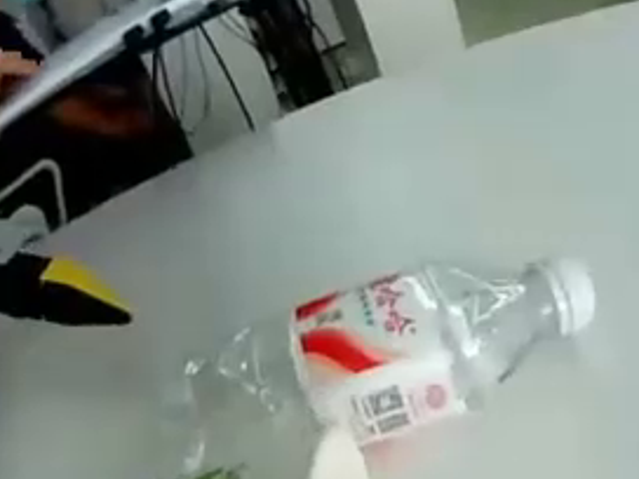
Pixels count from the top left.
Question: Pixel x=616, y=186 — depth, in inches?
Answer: around 10.0 in

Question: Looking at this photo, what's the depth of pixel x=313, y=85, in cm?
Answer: around 56.8 cm

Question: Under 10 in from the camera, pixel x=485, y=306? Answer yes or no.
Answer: yes

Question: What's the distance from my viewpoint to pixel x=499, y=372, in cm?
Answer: around 17.0 cm

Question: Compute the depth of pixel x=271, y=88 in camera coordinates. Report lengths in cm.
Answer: around 165.9 cm

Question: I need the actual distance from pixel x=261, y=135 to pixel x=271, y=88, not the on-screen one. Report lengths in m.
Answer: around 1.286 m

